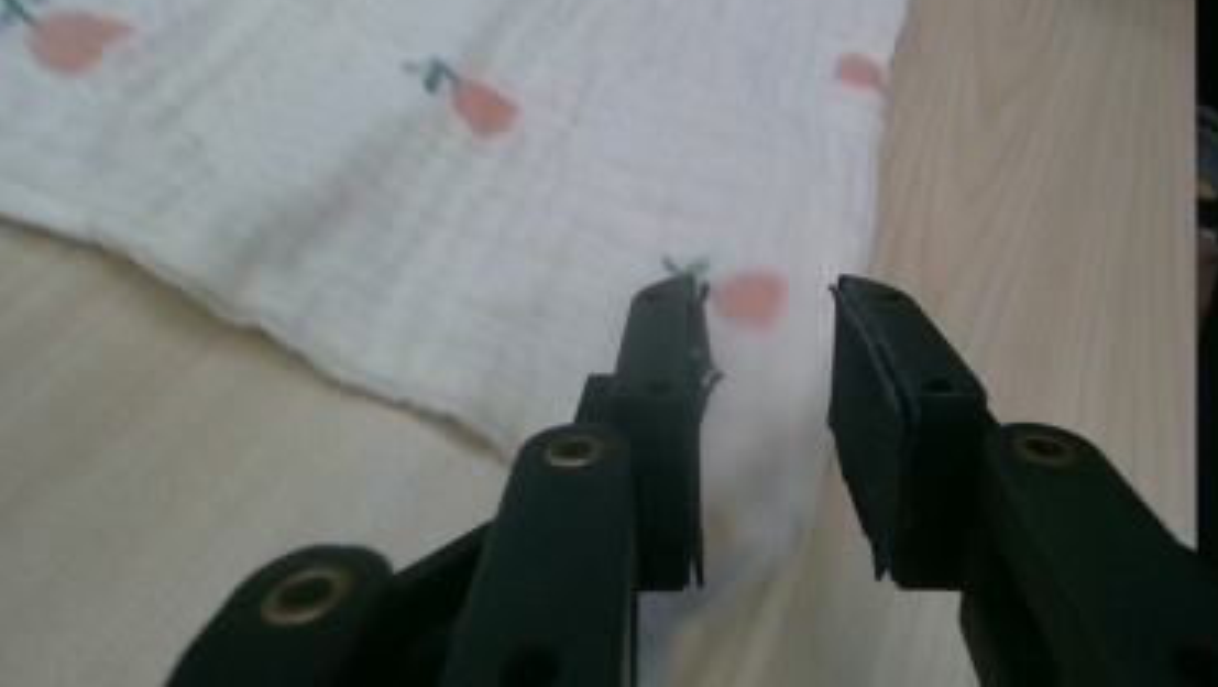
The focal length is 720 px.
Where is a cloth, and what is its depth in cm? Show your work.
Pixel: (420, 113)
Edge pixels: (84, 237), (866, 237)
Size in the image = 866 - 84 = 782 px
Physical size ≈ 16.4 cm
Depth = focal length * physical size / size in the image = 720 * 16.4 / 782 = 15.1 cm
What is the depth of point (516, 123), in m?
0.171
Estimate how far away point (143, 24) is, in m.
0.158
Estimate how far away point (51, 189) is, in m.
0.133
